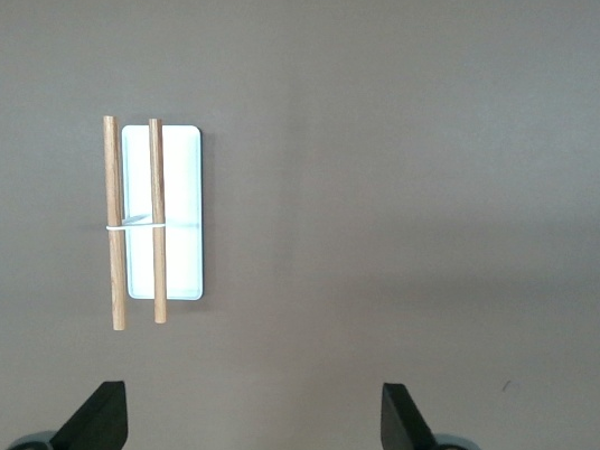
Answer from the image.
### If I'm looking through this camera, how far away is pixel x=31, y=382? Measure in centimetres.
62.1 cm

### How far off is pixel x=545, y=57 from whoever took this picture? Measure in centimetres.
58.6 cm

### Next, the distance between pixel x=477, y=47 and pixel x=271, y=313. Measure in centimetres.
45.1 cm

